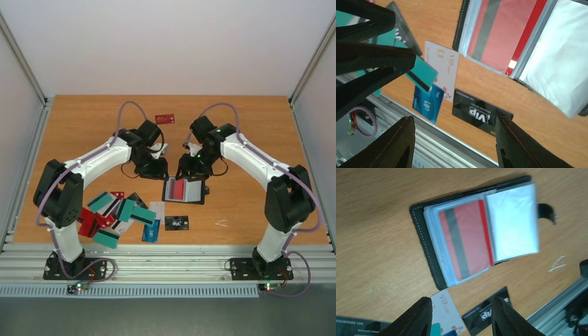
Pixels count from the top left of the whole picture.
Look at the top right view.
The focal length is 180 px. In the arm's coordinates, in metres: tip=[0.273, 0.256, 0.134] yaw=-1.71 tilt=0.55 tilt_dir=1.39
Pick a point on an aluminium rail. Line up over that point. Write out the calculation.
Aluminium rail: at (446, 154)
Spot straight below the gripper: (512, 56)
Offset right in the picture ≈ -0.097 m
Offset up in the picture ≈ -0.227 m
Picture right, in the arm's axes = (cos(yaw), sin(yaw)) = (cos(-1.71), sin(-1.71)) = (-0.139, -0.990)
Picture up, in the arm's axes = (-sin(yaw), cos(yaw)) = (0.990, -0.139)
Move = offset right × picture right + offset up × picture up = -0.097 × (-0.139, -0.990) + (-0.227) × (0.990, -0.139) = (-0.211, 0.128) m
Target = tip + move = (0.273, 0.256) + (-0.211, 0.128) = (0.062, 0.384) m
Distance to move = √((-0.211)² + 0.128²) = 0.247 m
Already lined up (within 0.02 m)? 0.247 ≥ 0.02, so no
